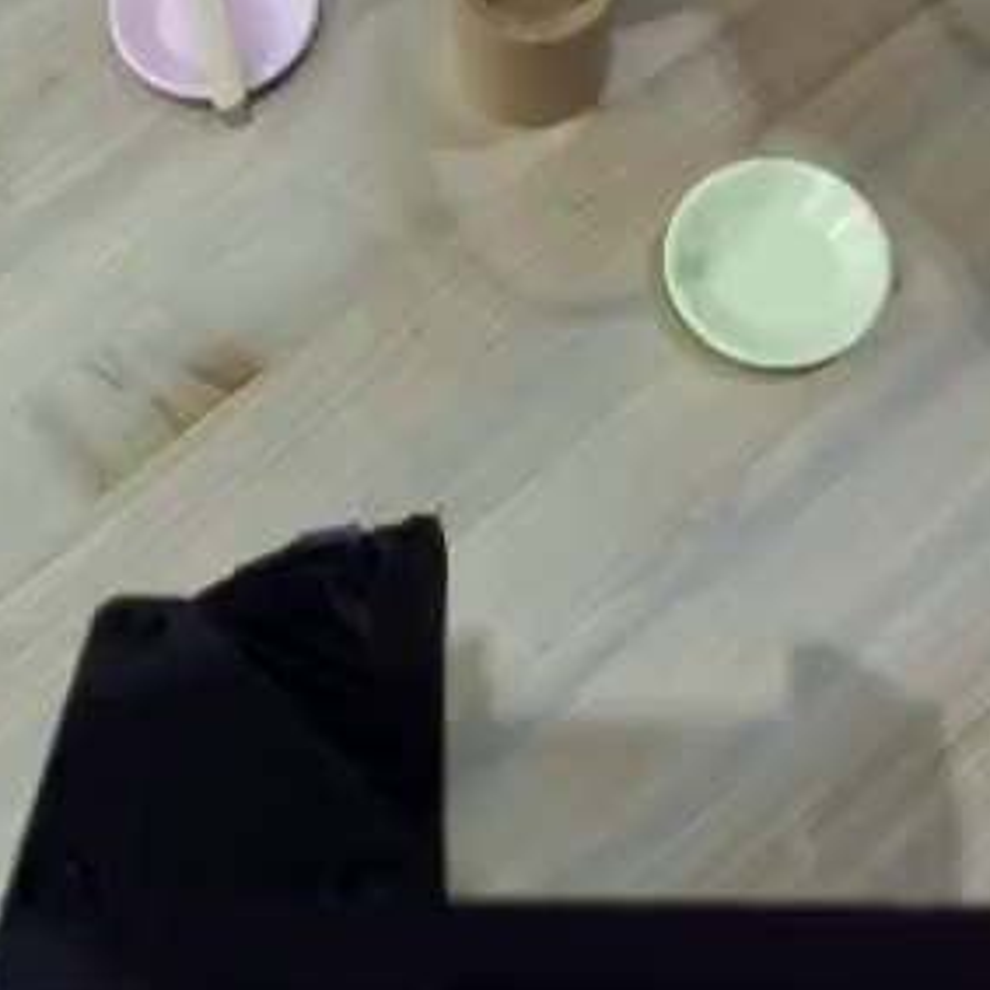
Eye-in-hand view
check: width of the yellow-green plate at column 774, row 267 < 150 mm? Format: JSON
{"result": true}
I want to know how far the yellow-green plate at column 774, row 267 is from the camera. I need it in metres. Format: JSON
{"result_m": 0.457}
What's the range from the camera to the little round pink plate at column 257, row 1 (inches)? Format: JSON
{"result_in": 19.2}
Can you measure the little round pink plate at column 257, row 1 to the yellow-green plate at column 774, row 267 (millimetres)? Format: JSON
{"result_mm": 221}
